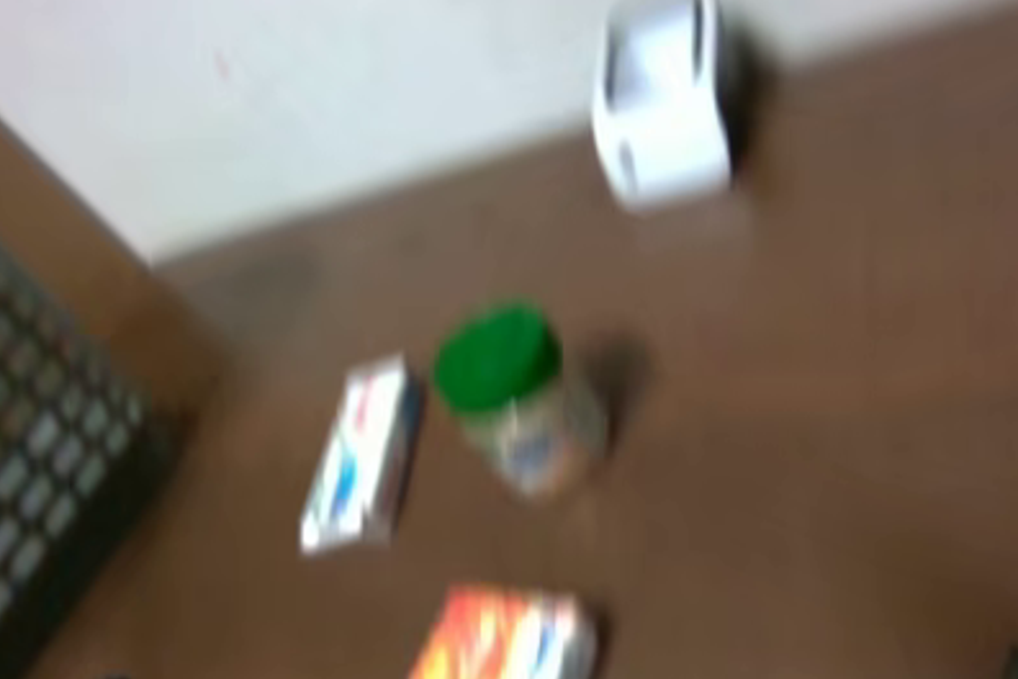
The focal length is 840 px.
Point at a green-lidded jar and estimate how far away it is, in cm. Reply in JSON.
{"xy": [530, 415], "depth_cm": 40.3}
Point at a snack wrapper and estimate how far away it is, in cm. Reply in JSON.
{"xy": [502, 669], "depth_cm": 35.8}
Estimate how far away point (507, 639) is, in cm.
36.7
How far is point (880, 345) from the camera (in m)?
0.40
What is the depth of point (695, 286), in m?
0.50
